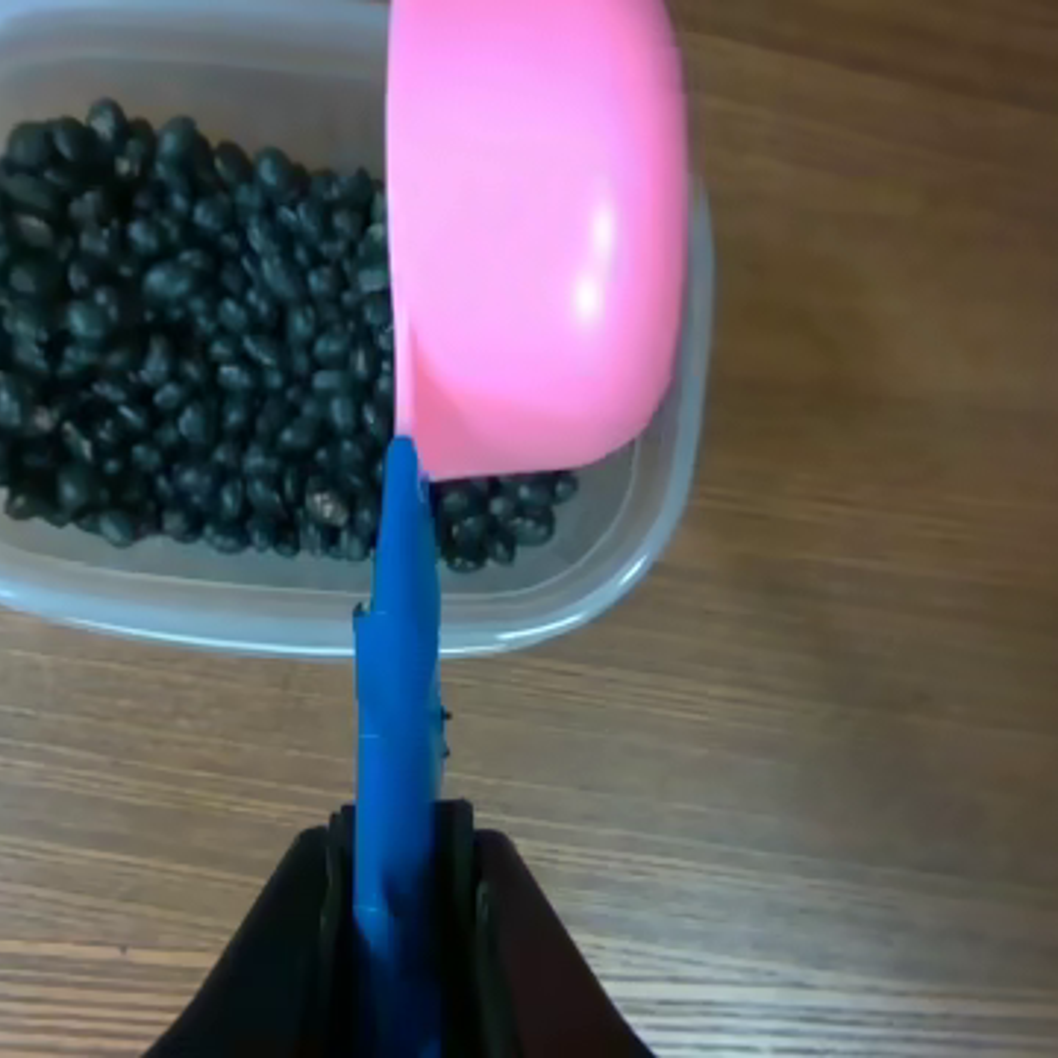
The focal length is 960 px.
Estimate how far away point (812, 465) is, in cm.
26.4
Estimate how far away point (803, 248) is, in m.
0.260
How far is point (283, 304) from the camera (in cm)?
20.3
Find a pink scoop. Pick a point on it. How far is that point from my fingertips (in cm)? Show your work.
Where the fingertips would meet: pixel (405, 877), depth ≈ 9.5 cm
Pink scoop: pixel (539, 98), depth ≈ 10.6 cm
Forward = object depth - fingertip depth = 10.6 - 9.5 = 1.1 cm
Right of the fingertips ≈ 1.5 cm
Down from the fingertips ≈ -8.3 cm
Total distance = √(forward² + right² + down²) = √(1.1² + 1.5² + (-8.3)²) = 8.5 cm
